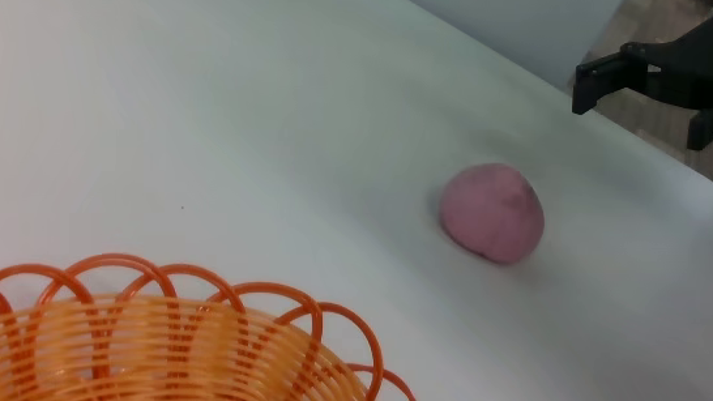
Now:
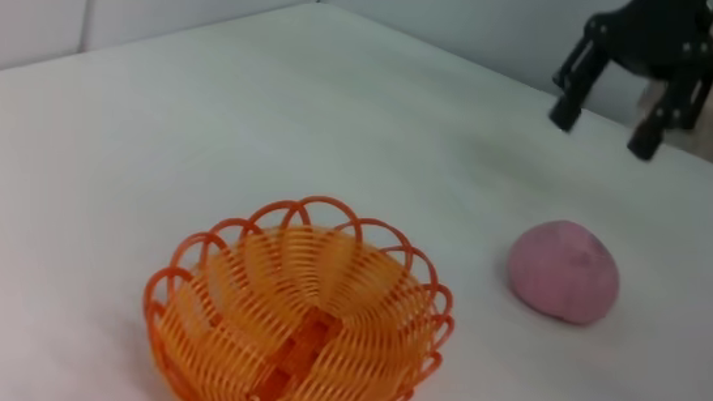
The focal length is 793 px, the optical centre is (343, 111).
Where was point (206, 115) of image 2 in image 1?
[155, 18]
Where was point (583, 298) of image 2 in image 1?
[508, 239]
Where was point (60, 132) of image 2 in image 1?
[1, 11]
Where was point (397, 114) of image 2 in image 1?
[346, 47]
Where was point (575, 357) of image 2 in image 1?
[493, 293]
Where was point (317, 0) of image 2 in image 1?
out of view
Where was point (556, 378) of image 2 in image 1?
[475, 309]
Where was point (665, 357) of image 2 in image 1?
[575, 303]
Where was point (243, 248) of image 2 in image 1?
moved
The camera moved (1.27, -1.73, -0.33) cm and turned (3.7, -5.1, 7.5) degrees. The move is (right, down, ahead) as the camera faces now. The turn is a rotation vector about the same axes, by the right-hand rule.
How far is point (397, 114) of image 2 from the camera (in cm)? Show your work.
Match in image 1: (346, 47)
Lens distortion: small
With the camera's turn undone = (346, 47) rotated by (-3.7, 5.1, -7.5) degrees = (411, 94)
Disparity in y = 94 − 114 = -20 px
Pixels from centre = 94 − 111 = -17 px
Depth = (focal length × move down − pixels from centre × move ahead) ÷ disparity = (793 × (-1.73) − (-17) × (-0.33)) ÷ (-20) = (-1371.89 − 5.61) ÷ (-20) = -1377.5 ÷ (-20) = 68.9 cm
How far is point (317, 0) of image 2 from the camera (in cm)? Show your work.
Match in image 1: out of view, so can't triangulate
Depth ≈ 95.2 cm
